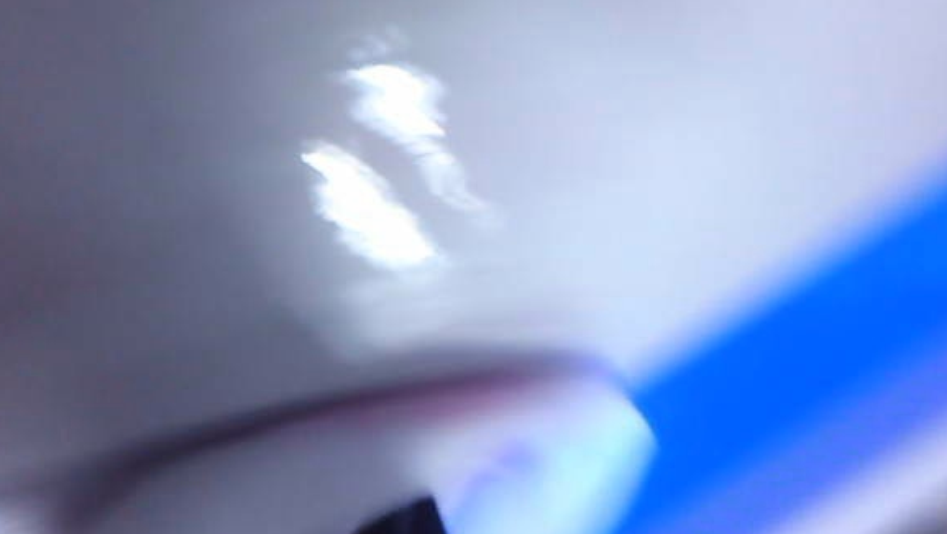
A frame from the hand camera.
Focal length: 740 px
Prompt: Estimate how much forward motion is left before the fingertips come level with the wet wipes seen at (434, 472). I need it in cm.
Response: roughly 0.6 cm

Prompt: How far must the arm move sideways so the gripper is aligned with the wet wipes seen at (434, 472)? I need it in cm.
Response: 0.3 cm to the right

